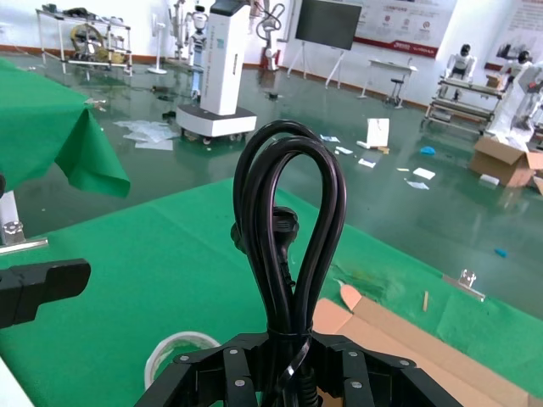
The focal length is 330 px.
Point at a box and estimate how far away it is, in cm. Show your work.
Position in the image: (513, 165)
Edges: (500, 183), (511, 147)
Apparent size = sqrt((511 - 500)**2 + (183 - 147)**2) = 38 px
Real size ~ 39.3 cm
Depth = focal length * real size / apparent size = 330 * 39.3 / 38 = 341.3 cm
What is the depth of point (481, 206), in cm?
310.9
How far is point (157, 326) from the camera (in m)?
0.417
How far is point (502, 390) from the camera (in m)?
0.422
